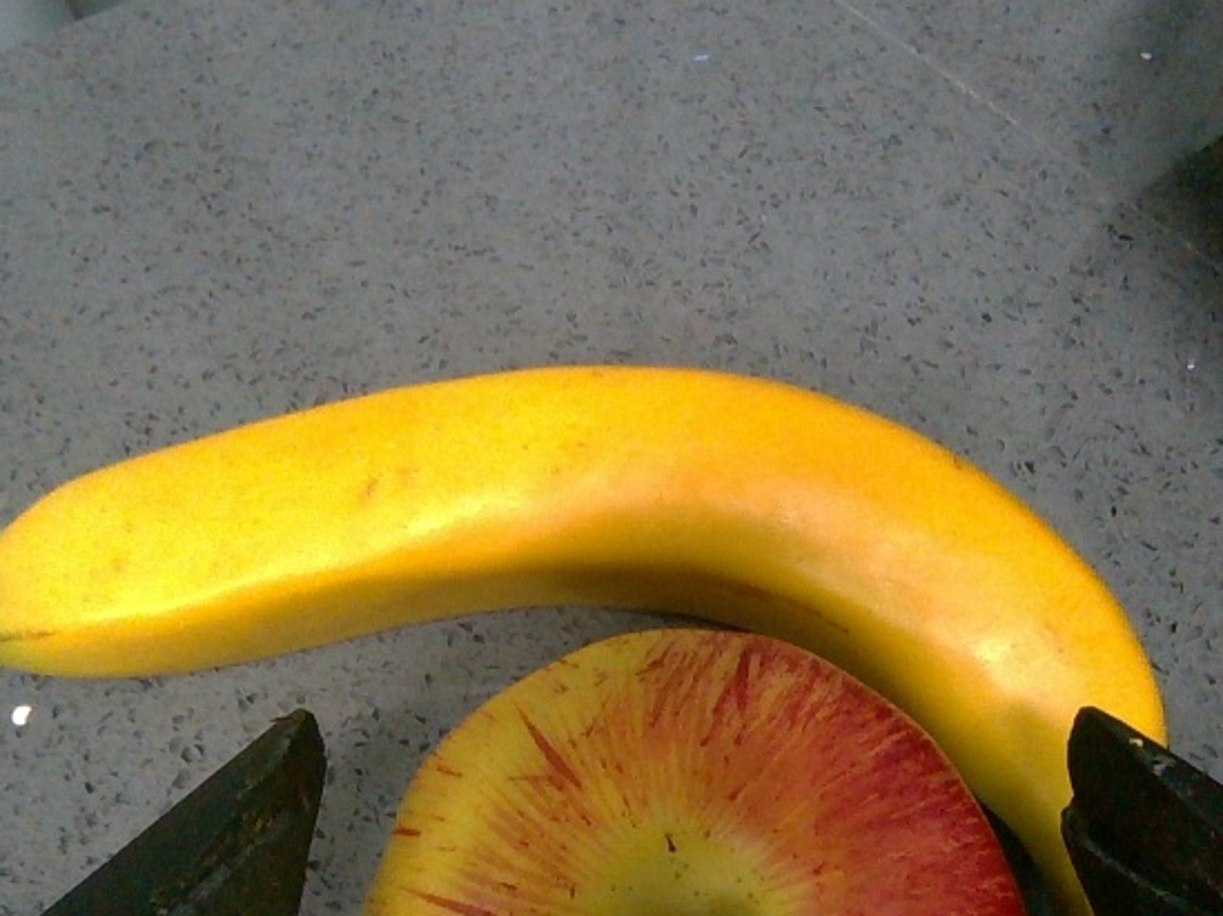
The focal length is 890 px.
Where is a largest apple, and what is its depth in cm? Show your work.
Position in the image: (685, 848)
Edges: (388, 844), (996, 844)
Size in pixels = 996 − 388 = 608 px
True size ≈ 5.8 cm
Distance = focal length × true size / size in pixels = 890 × 5.8 / 608 = 8.5 cm
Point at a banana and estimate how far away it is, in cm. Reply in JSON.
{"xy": [740, 502], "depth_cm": 12.8}
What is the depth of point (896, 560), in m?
0.12
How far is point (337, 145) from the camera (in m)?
0.22
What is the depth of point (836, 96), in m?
0.22
